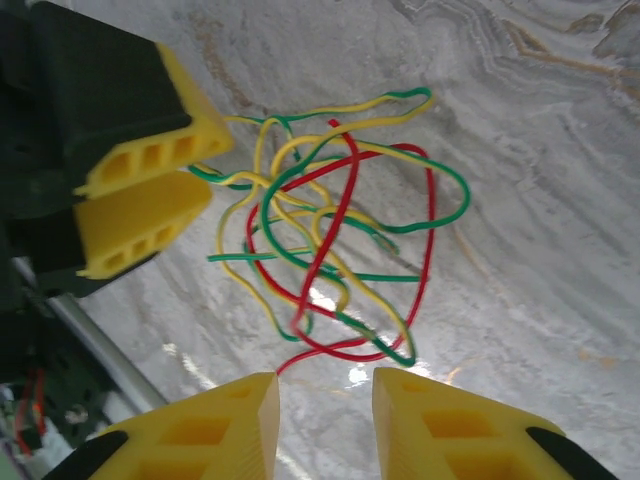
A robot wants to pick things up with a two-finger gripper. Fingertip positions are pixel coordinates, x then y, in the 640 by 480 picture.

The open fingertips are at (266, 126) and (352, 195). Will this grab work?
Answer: Yes

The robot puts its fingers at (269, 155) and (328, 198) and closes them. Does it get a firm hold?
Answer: Yes

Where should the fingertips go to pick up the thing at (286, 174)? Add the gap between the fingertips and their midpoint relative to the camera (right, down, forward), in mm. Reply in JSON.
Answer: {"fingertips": [[261, 159], [337, 198]], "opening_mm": 47, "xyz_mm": [-11, -30, 186]}

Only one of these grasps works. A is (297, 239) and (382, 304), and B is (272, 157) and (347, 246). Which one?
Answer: A

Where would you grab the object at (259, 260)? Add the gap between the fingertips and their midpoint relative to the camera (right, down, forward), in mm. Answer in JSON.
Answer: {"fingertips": [[295, 228], [376, 324]], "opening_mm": 51, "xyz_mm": [5, 13, 155]}

